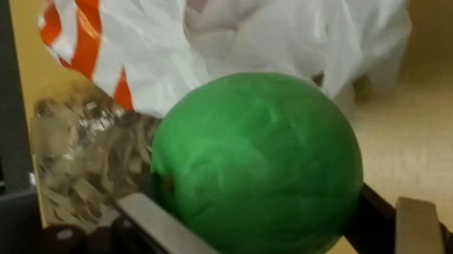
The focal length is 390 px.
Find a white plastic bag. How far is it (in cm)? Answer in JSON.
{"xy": [172, 14], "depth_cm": 27.6}
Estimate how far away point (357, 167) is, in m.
0.132
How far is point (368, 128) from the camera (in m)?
0.334
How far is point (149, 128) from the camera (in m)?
0.376
